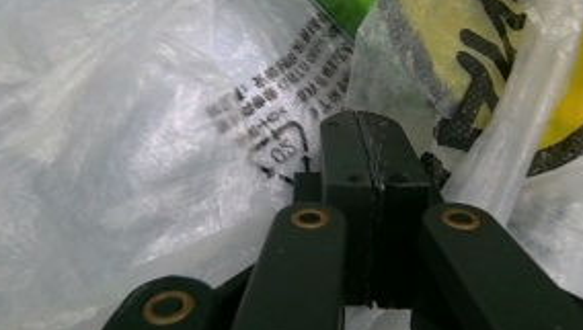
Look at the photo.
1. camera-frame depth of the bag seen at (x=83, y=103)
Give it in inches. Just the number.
3.9
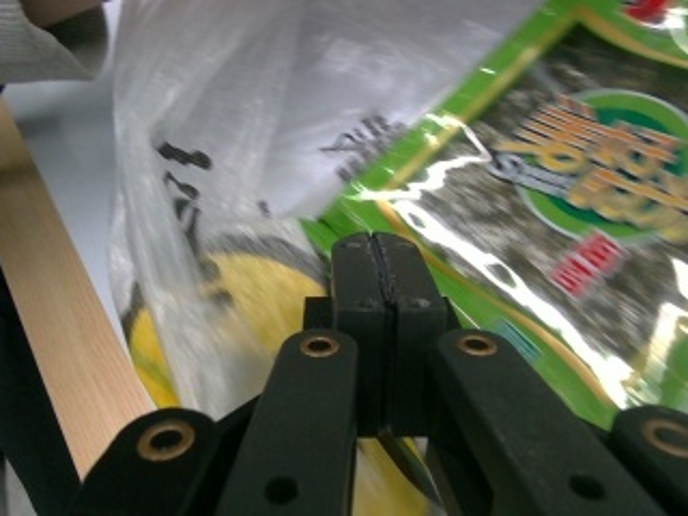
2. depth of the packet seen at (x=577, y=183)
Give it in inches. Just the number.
5.4
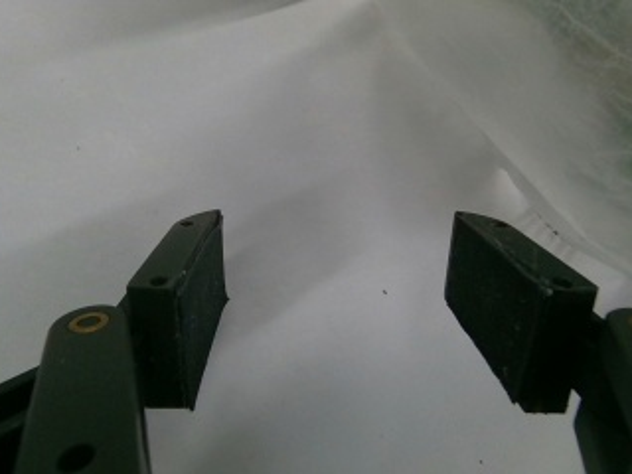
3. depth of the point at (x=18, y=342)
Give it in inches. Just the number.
4.0
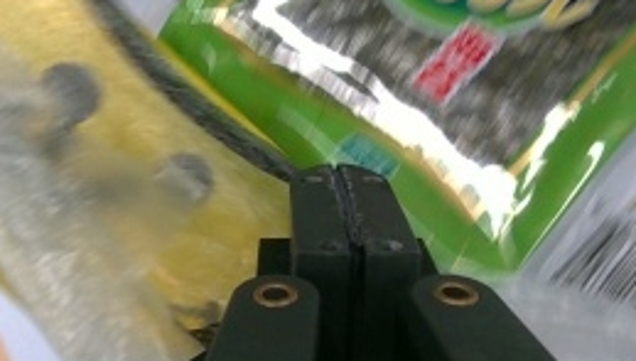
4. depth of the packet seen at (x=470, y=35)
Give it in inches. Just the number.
4.8
